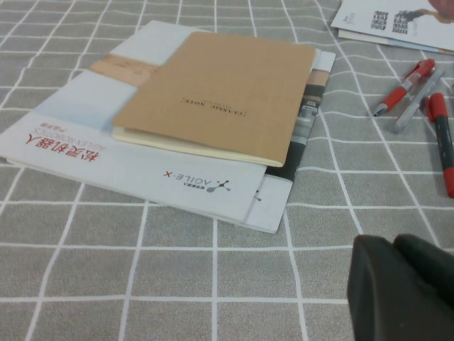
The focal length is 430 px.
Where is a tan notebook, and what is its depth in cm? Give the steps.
Position in the image: (223, 99)
Edge pixels: (144, 83), (299, 106)
Span in the image = sqrt((299 - 144)**2 + (106 - 83)**2) = 157 px
Physical span ~ 14.3 cm
Depth = focal length * physical span / span in the image = 430 * 14.3 / 157 = 39.2 cm
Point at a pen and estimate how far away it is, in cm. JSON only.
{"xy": [424, 67], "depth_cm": 45.5}
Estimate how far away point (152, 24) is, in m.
0.536
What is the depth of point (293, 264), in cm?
26.8
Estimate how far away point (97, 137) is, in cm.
35.3
